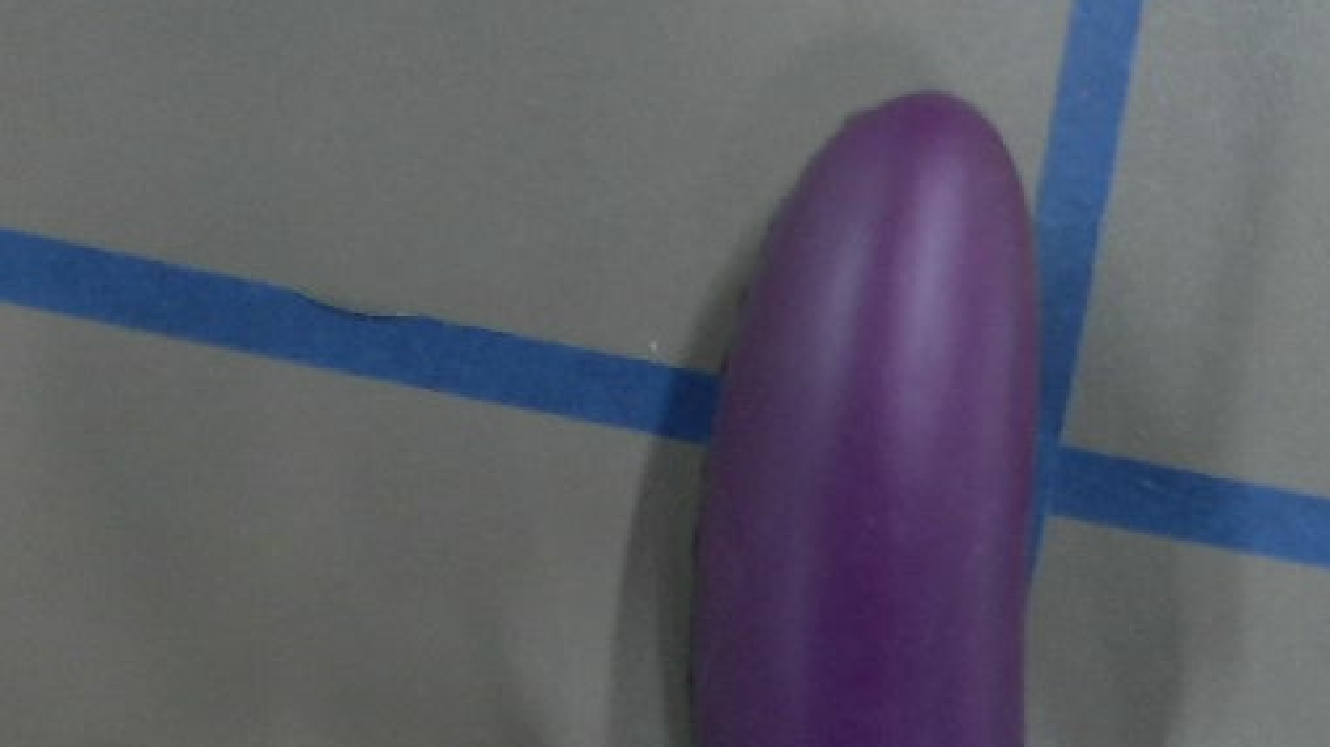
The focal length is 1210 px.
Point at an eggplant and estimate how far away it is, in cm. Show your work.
Position in the image: (863, 536)
Edges: (698, 534), (1028, 534)
Size in pixels = 1028 − 698 = 330 px
Real size ≈ 4.0 cm
Depth = focal length × real size / size in pixels = 1210 × 4.0 / 330 = 14.7 cm
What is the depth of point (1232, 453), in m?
0.17
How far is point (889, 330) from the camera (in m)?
0.14
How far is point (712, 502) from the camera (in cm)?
14.7
